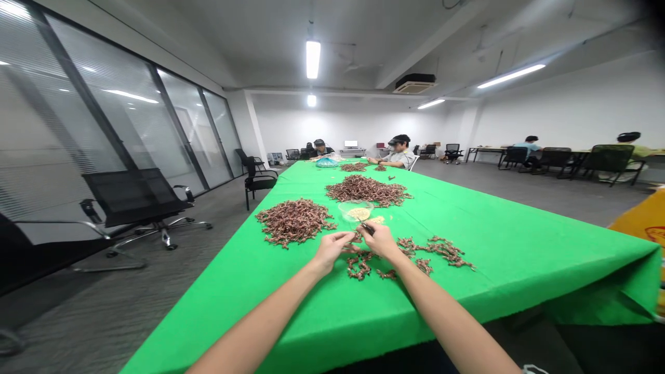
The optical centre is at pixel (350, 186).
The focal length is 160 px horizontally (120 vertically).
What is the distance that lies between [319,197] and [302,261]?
519 millimetres

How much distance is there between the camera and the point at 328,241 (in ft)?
1.312

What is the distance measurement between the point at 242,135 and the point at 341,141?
132.17 inches

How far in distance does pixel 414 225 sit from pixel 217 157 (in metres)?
7.330

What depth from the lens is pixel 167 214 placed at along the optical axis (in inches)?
65.19

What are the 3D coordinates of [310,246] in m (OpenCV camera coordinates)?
(-0.119, 0.238, 0.489)

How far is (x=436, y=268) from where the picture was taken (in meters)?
0.395

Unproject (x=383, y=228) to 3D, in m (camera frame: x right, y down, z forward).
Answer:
(0.083, 0.141, 0.411)

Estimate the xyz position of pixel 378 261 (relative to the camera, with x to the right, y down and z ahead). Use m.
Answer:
(0.070, 0.254, 0.418)

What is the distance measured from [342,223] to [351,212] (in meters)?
0.083

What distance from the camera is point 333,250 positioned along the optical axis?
365 millimetres

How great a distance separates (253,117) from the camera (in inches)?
187.57

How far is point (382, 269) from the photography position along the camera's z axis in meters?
0.390

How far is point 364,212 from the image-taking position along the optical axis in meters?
0.681

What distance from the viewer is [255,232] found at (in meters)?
0.565

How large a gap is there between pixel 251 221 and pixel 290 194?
364 mm

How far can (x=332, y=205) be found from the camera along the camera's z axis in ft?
2.640

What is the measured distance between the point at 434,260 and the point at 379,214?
305 mm
